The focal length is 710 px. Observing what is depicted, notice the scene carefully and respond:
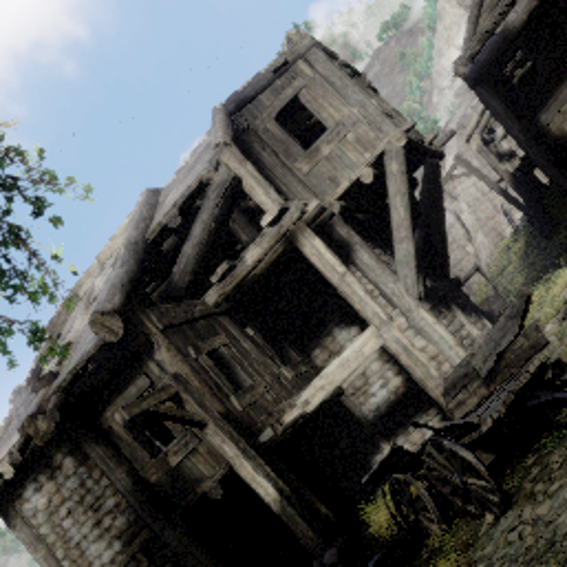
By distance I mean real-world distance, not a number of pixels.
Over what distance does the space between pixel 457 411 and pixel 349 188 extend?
278 inches

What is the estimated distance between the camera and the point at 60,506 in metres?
13.3

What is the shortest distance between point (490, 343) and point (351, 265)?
286 inches

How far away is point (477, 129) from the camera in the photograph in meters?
33.7

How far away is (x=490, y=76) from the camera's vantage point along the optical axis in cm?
2220

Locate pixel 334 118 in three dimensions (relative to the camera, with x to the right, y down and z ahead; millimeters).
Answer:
(1125, -3281, 15916)

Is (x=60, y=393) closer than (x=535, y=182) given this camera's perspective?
Yes

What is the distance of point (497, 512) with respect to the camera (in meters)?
7.33

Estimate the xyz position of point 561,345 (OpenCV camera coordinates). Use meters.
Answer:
(4.75, 1.04, 11.74)

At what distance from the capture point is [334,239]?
15947 mm

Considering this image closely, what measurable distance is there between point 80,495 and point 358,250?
24.9ft

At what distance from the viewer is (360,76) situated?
65.7 feet

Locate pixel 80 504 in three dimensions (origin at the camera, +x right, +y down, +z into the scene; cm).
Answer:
(-381, 416, 1317)

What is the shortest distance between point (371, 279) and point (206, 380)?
488cm

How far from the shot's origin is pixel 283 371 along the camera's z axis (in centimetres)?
1483

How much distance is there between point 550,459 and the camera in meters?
7.36

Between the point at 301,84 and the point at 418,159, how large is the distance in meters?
4.55

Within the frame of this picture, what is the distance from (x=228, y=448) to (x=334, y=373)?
3.74 metres

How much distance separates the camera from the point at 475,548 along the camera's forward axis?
7.15 meters
